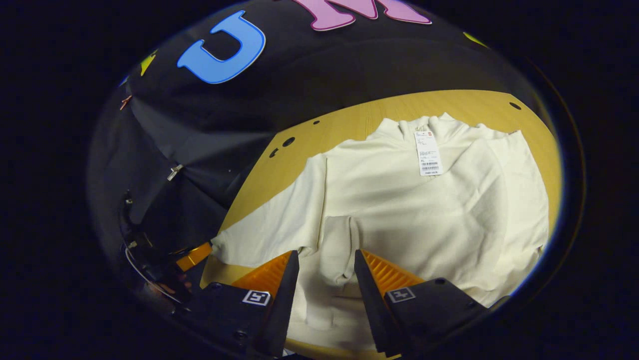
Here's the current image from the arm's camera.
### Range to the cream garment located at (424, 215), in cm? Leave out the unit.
17.5

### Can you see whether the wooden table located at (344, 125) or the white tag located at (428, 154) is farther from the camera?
wooden table

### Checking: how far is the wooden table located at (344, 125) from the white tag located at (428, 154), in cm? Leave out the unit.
28.3

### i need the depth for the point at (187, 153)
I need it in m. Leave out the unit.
0.580

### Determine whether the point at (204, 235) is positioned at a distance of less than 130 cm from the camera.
Yes

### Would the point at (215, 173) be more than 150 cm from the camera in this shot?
No

